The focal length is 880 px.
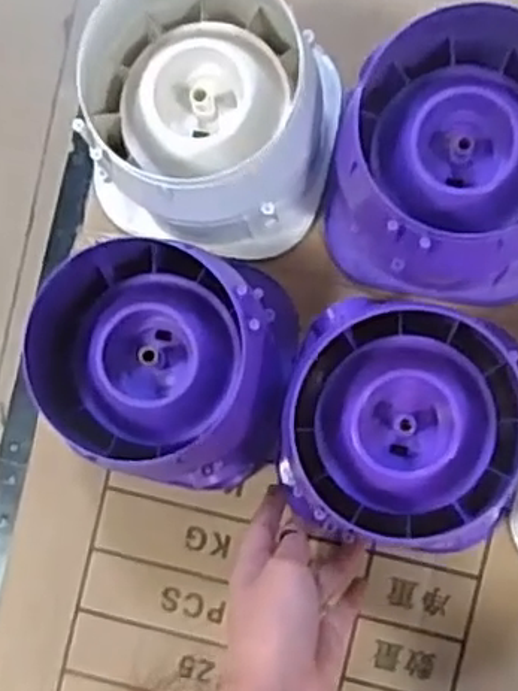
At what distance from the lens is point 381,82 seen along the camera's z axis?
502mm

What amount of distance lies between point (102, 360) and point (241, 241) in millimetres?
116

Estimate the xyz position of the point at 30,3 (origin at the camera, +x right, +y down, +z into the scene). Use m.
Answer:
(-0.210, -0.309, 0.848)

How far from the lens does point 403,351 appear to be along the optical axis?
471 millimetres

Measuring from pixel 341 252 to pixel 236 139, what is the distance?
94 mm

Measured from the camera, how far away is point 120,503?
530mm

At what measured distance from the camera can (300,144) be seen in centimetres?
47.9

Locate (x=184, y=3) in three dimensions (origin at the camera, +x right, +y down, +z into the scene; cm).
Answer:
(-4.2, -18.9, 52.0)

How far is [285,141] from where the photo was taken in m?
0.471

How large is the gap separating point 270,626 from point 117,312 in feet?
0.622

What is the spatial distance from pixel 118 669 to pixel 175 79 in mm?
344

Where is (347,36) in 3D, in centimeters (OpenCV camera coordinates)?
(5.6, -19.3, 58.4)

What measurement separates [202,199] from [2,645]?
30.2 cm

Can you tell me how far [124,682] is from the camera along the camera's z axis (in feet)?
1.687

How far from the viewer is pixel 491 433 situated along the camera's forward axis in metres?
0.459

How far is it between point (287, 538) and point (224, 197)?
0.598 feet

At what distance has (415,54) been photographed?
1.634ft

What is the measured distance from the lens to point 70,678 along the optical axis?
1.706ft
